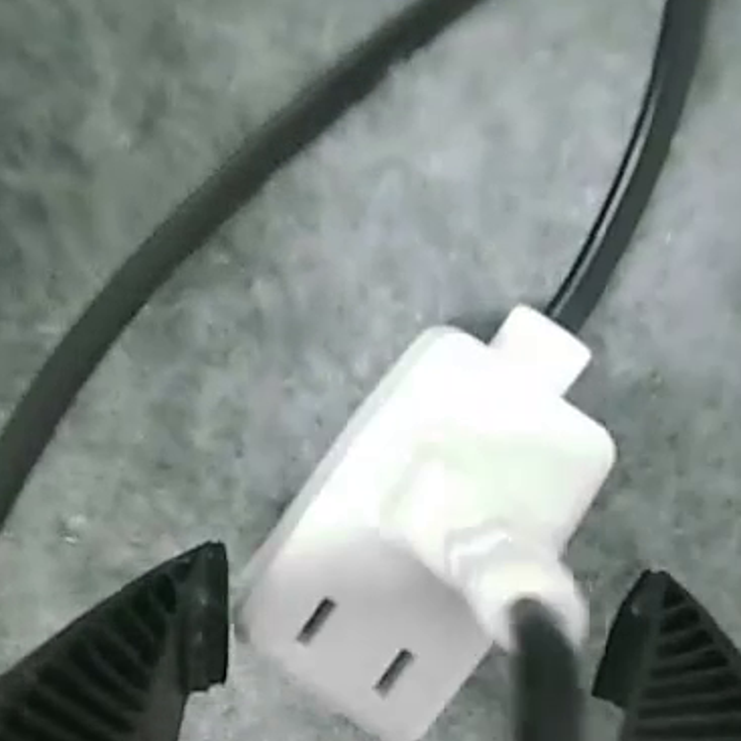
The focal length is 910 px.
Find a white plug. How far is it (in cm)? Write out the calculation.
Pixel: (437, 515)
Opposite edges: (337, 709), (588, 357)
Span in pixels = sqrt((588 - 337)**2 + (709 - 357)**2) = 432 px
Real span ~ 6.0 cm
Distance = focal length * real span / span in pixels = 910 * 6.0 / 432 = 12.6 cm
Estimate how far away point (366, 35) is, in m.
0.12
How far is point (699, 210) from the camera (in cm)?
12.4
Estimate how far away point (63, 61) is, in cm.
12.5
